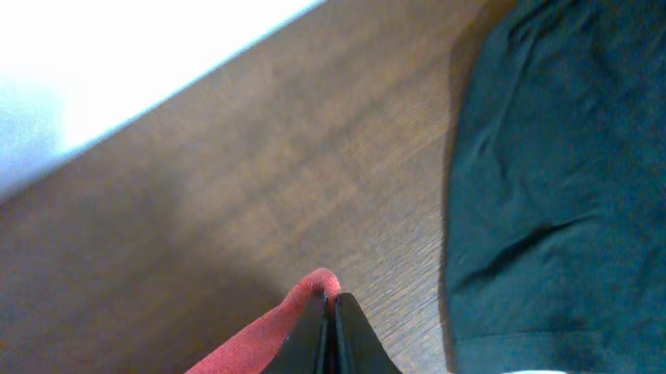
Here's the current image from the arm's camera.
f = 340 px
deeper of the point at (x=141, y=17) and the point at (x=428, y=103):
The point at (x=428, y=103).
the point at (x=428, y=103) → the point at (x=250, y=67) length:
0.139 metres.
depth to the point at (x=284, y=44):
0.265 metres.
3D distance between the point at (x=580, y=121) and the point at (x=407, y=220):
0.145 metres.
